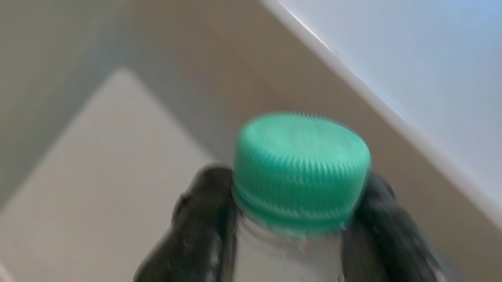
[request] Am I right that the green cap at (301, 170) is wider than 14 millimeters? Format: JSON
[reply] {"answer": true}
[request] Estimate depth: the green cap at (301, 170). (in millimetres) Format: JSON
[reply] {"answer_mm": 70}
